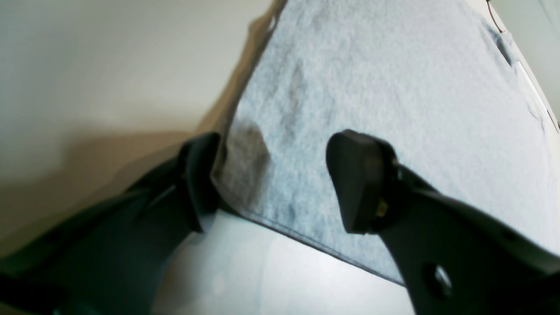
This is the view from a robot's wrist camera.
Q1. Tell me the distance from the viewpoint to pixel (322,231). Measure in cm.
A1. Approx. 14.8 centimeters.

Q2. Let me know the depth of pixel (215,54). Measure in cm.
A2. Approx. 13.5 centimeters.

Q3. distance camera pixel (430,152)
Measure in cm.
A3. Approx. 23.3 centimeters.

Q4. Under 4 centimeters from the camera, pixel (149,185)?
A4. No.

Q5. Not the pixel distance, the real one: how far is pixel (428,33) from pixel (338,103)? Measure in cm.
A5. Approx. 18.9 centimeters.

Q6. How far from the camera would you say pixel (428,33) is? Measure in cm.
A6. Approx. 27.1 centimeters.

